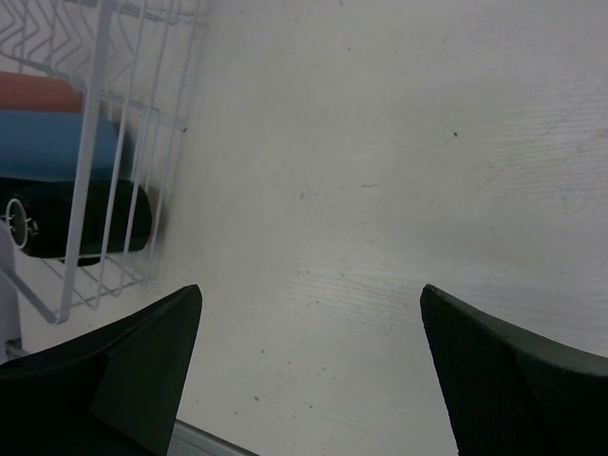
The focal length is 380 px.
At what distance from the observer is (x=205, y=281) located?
406mm

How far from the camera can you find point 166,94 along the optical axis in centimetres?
41.4

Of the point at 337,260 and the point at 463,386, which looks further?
the point at 337,260

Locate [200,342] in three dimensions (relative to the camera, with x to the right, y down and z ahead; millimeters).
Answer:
(-125, 122, 419)

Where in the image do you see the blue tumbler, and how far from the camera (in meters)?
(56, 147), 0.380 meters

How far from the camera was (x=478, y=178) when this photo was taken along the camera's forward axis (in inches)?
9.93

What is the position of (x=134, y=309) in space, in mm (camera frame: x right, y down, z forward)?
(-231, 98, 483)

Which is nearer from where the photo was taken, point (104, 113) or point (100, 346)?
point (100, 346)

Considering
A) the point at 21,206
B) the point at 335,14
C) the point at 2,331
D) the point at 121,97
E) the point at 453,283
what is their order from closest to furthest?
the point at 453,283 → the point at 335,14 → the point at 21,206 → the point at 121,97 → the point at 2,331

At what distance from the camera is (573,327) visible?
230 millimetres

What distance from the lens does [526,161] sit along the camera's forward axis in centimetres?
23.6

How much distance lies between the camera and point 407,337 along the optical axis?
29.0 cm

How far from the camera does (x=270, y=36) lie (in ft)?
1.093

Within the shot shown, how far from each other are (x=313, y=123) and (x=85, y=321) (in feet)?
1.556

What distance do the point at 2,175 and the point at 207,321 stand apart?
0.249 m

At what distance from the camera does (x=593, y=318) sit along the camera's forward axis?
0.737ft

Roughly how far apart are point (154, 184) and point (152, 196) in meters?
0.014

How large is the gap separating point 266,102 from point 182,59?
0.129m
